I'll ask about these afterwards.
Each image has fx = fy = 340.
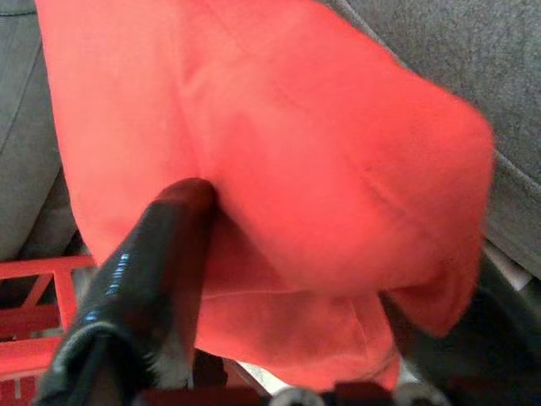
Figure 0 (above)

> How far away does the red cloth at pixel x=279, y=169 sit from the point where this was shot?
7.0cm
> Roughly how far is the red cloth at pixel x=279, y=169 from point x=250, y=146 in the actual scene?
1.1cm
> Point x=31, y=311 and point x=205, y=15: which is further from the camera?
Point x=31, y=311
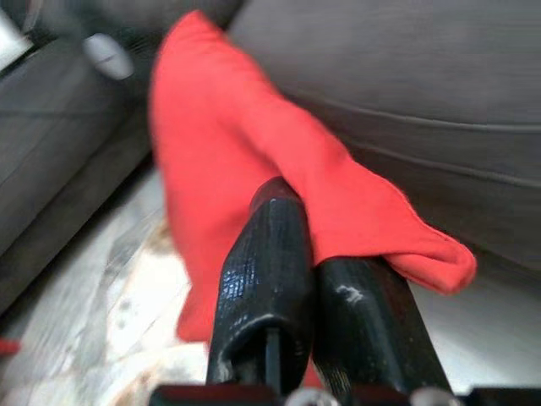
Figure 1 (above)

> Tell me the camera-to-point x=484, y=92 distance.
22.5cm
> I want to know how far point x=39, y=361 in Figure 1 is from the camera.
100.1cm
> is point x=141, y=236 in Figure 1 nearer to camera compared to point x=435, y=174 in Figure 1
No
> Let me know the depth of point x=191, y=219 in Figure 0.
6.8cm
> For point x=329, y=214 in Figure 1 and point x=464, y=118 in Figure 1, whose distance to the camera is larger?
Point x=464, y=118 in Figure 1
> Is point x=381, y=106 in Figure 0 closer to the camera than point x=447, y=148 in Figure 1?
Yes
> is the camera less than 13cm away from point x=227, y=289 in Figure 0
Yes
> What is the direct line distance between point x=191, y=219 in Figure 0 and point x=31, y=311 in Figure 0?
117.6cm
